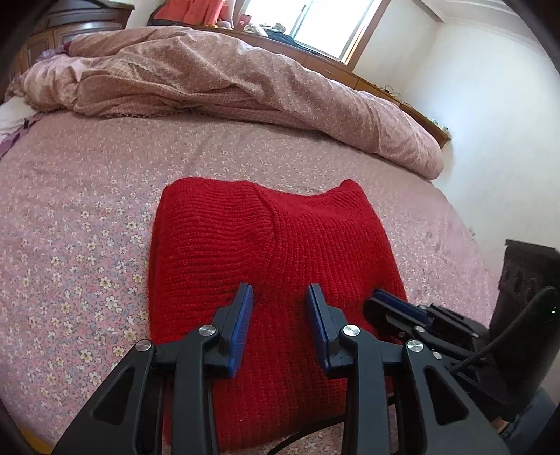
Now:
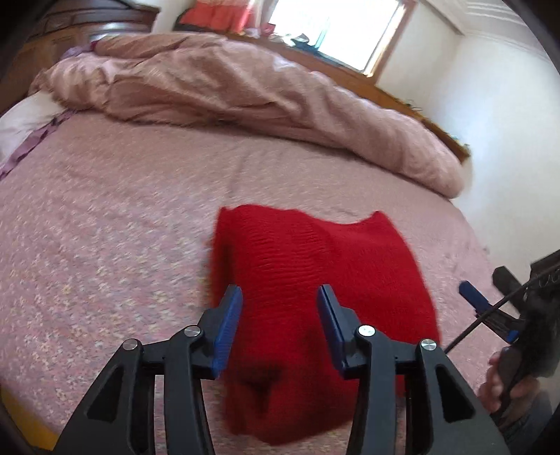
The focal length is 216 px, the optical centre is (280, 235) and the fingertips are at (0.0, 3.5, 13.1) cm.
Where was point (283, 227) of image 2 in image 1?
[221, 200]
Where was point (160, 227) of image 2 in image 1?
[112, 213]
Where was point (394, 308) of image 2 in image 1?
[358, 287]
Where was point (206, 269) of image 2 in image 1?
[149, 253]
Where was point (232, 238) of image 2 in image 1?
[163, 216]
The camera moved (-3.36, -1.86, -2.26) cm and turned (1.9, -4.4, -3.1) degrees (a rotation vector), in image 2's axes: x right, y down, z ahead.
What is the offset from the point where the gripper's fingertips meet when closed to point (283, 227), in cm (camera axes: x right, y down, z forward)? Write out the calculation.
Match in image 1: (221, 200)
Lens distortion: small
With the camera's turn undone = (221, 200) rotated by (-1.9, 4.4, 3.1) degrees = (240, 205)
Parallax in x = 240 − 283 = -43 px
Pixels from centre = 240 − 280 = -40 px
Depth = (focal length × move right − pixels from centre × move ahead) ÷ parallax = (216 × (-3.36) − (-40) × (-2.26)) ÷ (-43) = (-725.76 − 90.4) ÷ (-43) = -816.16 ÷ (-43) = 19.0 cm
Right of the camera = (x − centre x) × depth ÷ focal length = (283 − 280) × 19.0 ÷ 216 = 0.3 cm
Down from the camera = (y − centre y) × depth ÷ focal length = (227 − 235) × 19.0 ÷ 216 = -0.7 cm
From the fingertips = (right, down, depth) − fingertips = (0.3, -0.7, 19.0) − (0.0, 3.5, 13.1) = (0.3, -4.2, 5.9) cm
Would the fingertips close on that exact spot? no
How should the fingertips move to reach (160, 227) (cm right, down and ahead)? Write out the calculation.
Match in image 1: (112, 213)
Lens distortion: too large to triangulate
Estimated depth ≈ 22.7 cm
Right of the camera ≈ -14.1 cm
Down from the camera ≈ -0.9 cm
From the fingertips = (right, down, depth) − fingertips = (-14.1, -0.9, 22.7) − (0.0, 3.5, 13.1) = (-14.1, -4.4, 9.6) cm
Would the fingertips close on that exact spot? no
